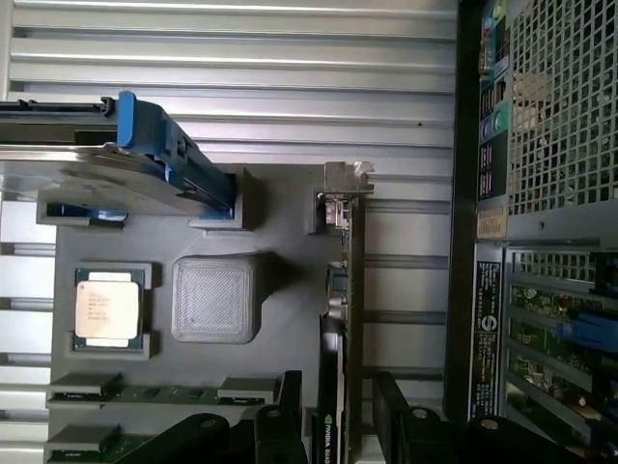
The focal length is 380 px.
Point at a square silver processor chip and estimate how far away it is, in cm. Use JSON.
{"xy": [106, 304], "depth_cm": 25.2}
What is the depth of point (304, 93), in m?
0.277
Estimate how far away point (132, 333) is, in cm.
25.1
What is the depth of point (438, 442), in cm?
8.6
